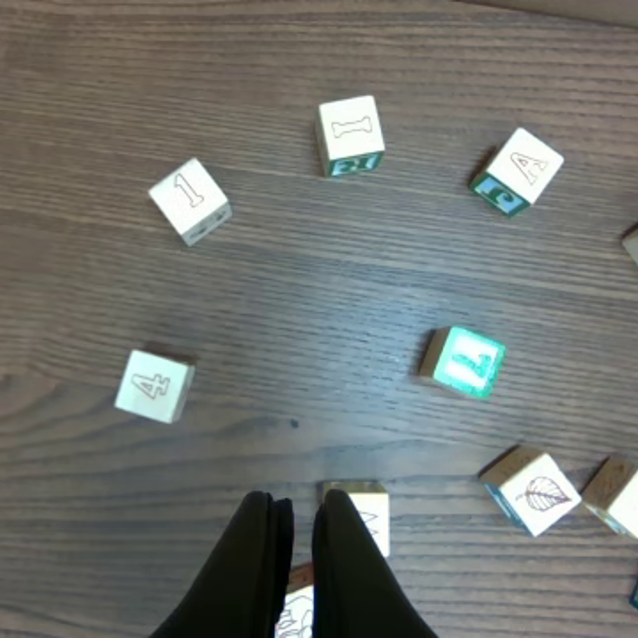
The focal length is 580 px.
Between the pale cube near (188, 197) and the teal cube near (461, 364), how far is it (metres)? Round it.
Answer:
0.16 m
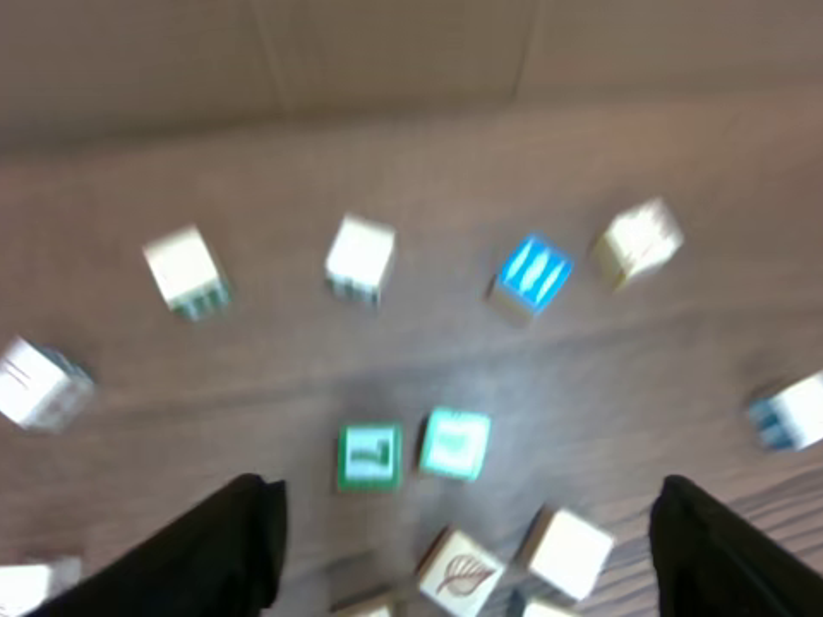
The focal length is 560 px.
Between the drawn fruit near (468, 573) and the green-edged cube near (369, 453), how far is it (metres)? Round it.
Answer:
0.07 m
